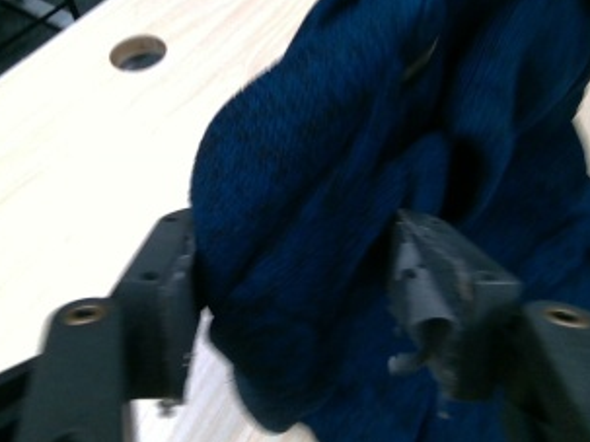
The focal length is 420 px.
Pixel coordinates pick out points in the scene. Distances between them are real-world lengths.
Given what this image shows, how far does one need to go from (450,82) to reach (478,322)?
7.3 cm

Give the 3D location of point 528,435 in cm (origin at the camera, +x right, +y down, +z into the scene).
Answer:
(3.5, 3.2, 6.5)

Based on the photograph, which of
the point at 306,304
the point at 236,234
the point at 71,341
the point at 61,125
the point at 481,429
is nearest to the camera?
the point at 71,341

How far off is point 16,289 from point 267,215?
21.4cm

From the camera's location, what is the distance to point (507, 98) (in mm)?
118

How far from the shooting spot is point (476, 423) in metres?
0.199

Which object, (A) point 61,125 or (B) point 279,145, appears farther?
(A) point 61,125

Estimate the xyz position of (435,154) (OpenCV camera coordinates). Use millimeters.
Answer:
(38, -18, 120)

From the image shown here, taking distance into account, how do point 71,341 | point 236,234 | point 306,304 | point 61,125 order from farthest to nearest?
point 61,125 > point 306,304 > point 236,234 > point 71,341

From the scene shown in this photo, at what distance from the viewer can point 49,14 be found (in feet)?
3.599

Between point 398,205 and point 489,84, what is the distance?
46 mm

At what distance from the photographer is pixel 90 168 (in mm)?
286

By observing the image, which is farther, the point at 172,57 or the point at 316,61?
the point at 172,57

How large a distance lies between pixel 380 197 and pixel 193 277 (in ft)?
0.150

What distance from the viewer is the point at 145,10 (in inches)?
15.36

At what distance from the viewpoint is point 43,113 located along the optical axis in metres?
0.313

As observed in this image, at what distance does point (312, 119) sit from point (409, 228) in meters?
0.032

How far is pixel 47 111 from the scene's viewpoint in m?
0.314

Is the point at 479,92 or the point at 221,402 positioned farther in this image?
the point at 221,402

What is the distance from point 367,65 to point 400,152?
30mm

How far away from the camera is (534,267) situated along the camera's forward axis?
23.0 centimetres

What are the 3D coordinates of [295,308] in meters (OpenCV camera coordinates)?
(0.000, 0.020, 0.098)

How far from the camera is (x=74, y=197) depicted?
272mm
